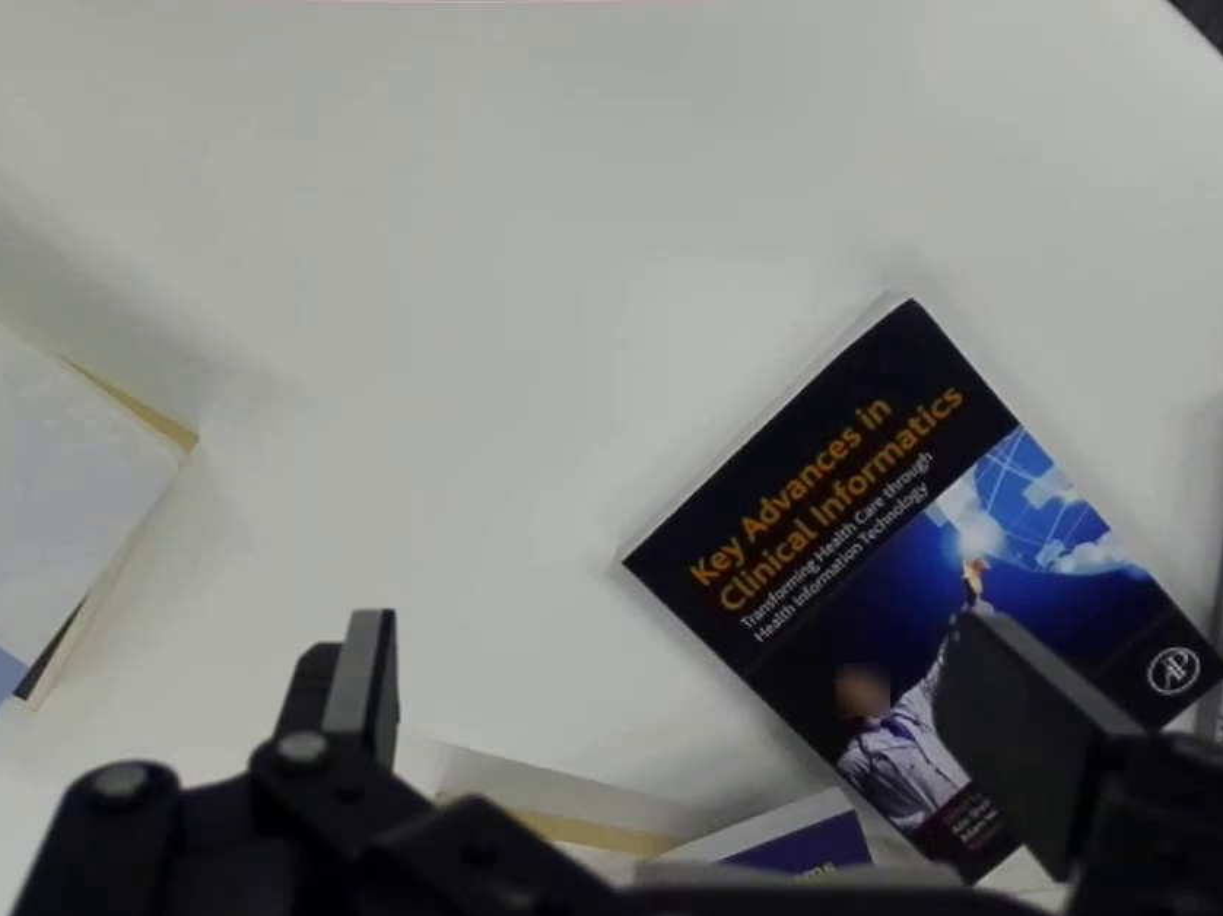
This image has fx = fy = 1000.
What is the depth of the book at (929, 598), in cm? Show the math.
Physical size ≈ 15.1 cm
Edges: (787, 721), (1067, 479)
Size in the image = √((1067 - 787)² + (721 - 479)²) = 370 px
Distance = focal length × physical size / size in the image = 1000 × 15.1 / 370 = 40.8 cm
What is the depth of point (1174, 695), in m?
0.44
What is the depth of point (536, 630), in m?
0.42
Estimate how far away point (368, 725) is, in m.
0.12
